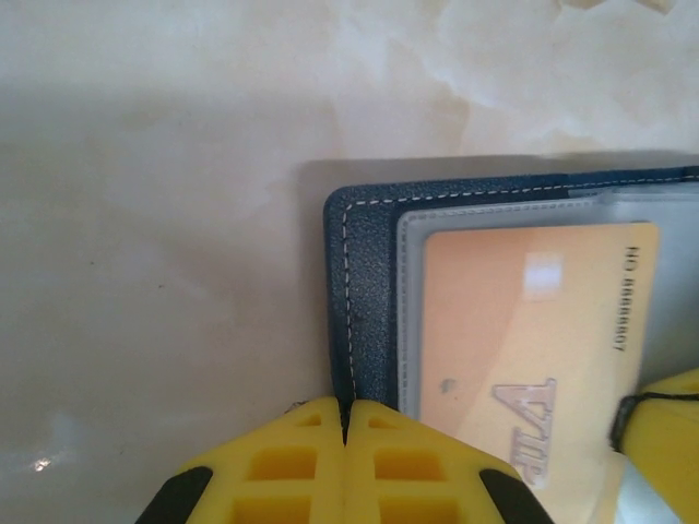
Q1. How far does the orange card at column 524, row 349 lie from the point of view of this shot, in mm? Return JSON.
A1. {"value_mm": 96}

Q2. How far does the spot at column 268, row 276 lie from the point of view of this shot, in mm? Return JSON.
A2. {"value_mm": 86}

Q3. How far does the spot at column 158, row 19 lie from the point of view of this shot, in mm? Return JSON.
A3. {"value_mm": 74}

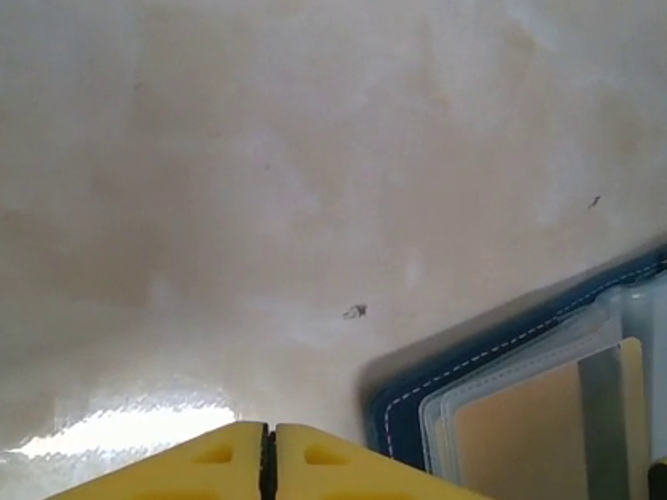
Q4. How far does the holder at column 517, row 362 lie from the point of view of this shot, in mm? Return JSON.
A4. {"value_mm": 156}

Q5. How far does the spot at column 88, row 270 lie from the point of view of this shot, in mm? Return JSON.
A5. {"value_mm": 107}

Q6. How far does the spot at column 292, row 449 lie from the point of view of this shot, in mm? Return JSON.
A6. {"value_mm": 82}

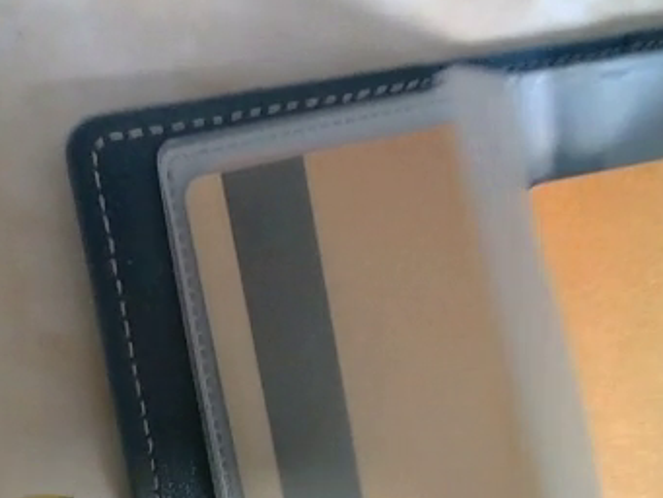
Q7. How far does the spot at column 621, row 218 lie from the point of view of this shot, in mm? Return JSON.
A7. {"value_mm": 135}

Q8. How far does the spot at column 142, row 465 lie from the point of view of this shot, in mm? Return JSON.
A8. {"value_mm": 110}

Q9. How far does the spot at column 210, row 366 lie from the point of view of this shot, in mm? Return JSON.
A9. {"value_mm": 113}

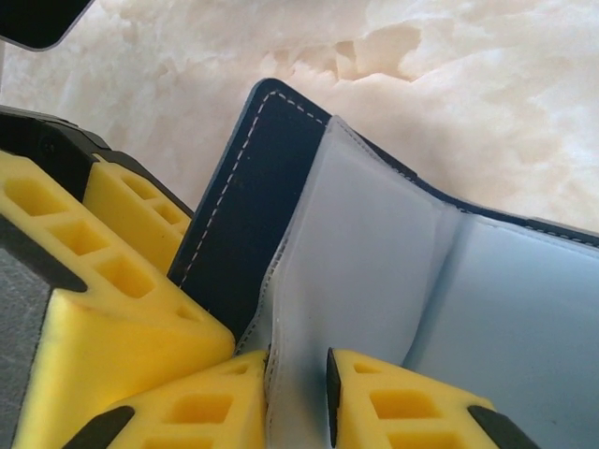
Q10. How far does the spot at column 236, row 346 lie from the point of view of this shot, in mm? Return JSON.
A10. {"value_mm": 95}

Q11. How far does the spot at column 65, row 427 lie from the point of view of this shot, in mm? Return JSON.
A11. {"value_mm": 62}

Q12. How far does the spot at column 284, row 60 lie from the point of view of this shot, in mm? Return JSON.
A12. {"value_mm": 187}

